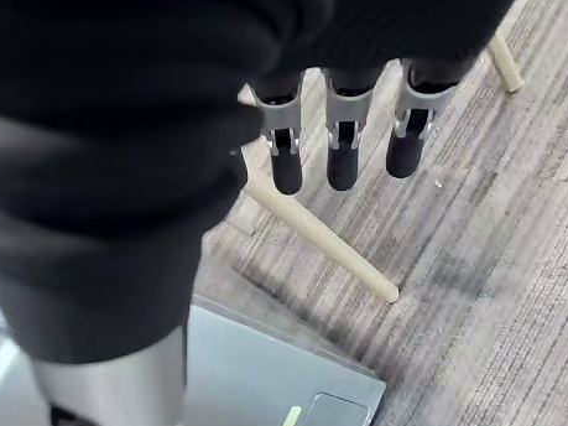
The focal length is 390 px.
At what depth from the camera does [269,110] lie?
152 mm

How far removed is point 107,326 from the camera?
0.059 m

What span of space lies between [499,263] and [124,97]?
484 millimetres

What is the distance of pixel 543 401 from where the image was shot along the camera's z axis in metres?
0.355

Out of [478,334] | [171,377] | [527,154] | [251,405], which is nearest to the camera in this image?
[171,377]

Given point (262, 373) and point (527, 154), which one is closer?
point (262, 373)

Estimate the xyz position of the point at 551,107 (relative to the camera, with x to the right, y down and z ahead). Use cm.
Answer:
(33.7, -13.2, 51.2)

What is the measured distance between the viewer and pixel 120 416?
2.64 inches

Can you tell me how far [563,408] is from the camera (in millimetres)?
343

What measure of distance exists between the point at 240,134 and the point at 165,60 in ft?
0.058

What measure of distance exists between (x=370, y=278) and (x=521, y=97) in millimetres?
327

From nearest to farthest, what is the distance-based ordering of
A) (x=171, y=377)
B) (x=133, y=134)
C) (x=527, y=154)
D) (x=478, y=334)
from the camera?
(x=133, y=134)
(x=171, y=377)
(x=478, y=334)
(x=527, y=154)

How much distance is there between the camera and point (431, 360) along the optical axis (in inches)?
17.22

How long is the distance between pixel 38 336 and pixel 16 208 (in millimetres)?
22

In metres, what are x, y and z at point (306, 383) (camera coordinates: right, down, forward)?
(0.020, 0.154, 0.343)

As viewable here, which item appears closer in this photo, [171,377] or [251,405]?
[171,377]

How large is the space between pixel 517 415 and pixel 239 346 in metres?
0.280

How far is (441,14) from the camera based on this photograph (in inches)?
3.08

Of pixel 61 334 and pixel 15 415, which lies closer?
pixel 61 334

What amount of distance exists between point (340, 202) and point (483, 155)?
0.228 metres

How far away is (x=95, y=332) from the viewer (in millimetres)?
59

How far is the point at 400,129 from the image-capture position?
0.160 m

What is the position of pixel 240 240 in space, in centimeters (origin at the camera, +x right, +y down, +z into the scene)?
(-9.3, 6.0, 83.3)
